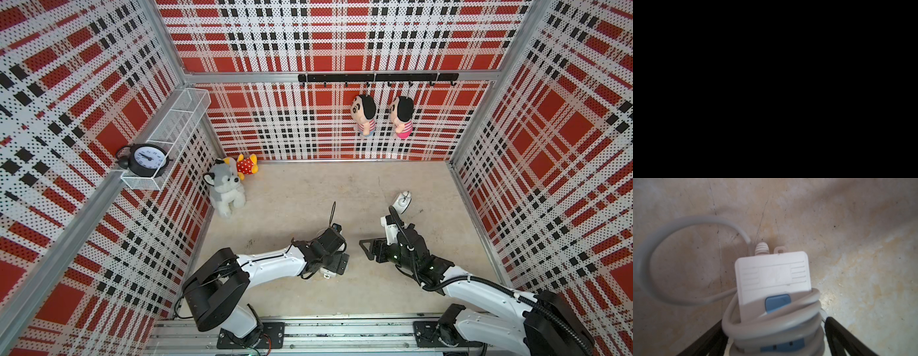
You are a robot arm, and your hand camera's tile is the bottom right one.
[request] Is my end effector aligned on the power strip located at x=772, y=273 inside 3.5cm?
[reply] nope
